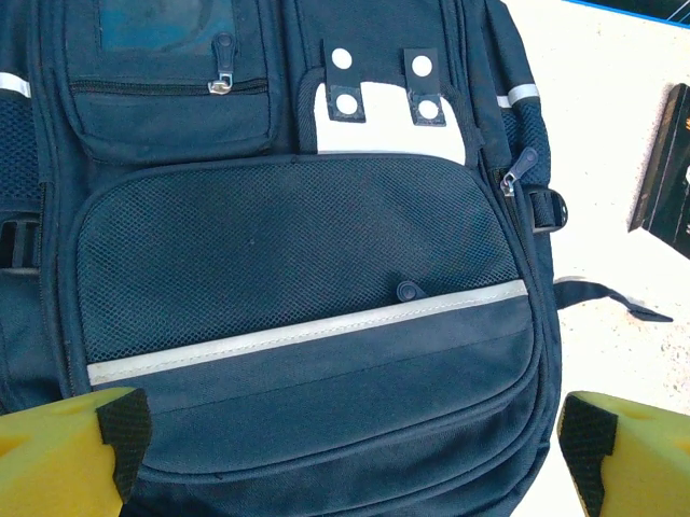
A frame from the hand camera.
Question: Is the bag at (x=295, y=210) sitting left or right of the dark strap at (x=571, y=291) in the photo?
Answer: Left.

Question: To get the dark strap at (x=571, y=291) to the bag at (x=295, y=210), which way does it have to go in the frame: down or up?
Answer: Up.

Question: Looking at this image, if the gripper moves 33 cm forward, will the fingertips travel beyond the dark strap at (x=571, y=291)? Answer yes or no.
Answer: Yes.

